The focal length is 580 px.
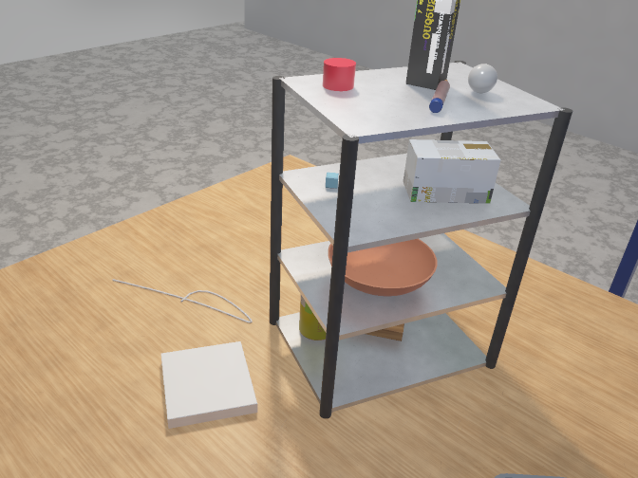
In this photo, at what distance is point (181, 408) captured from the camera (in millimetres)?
887

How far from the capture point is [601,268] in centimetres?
248.6

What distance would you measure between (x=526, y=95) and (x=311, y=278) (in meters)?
0.425

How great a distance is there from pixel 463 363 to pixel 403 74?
506 millimetres

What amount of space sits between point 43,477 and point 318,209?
0.542 m

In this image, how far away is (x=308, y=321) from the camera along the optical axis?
1030mm

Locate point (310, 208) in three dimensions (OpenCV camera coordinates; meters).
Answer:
(-0.012, -0.045, 0.840)

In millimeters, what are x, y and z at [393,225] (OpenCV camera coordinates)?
(104, -19, 812)

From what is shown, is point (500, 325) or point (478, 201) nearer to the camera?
point (478, 201)

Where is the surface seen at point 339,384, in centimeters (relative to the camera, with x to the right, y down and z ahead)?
(3.4, 24.3, 96.7)

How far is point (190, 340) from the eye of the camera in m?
1.046

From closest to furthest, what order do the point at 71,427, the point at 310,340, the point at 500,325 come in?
1. the point at 71,427
2. the point at 500,325
3. the point at 310,340

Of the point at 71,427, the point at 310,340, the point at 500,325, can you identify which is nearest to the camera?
the point at 71,427

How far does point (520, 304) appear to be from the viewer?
119.5 cm

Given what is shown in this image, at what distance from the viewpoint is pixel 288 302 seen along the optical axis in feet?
3.799

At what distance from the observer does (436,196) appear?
86.9 centimetres

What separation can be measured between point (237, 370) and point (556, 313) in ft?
2.137

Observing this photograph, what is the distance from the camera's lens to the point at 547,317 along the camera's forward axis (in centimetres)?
116.7

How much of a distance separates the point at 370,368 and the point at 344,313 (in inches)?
6.70

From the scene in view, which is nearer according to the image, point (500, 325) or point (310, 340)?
point (500, 325)

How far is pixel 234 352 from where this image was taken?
0.998m

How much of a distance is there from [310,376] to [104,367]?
353 mm
